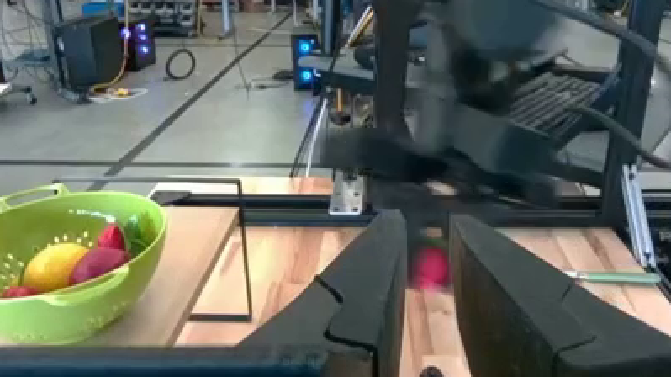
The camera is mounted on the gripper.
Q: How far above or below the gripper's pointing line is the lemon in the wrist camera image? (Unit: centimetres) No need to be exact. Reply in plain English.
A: Jog 17 centimetres down.
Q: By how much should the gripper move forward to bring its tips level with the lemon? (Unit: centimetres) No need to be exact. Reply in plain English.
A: Around 23 centimetres forward.
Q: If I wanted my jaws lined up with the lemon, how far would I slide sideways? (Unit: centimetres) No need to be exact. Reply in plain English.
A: Maybe 25 centimetres to the left.
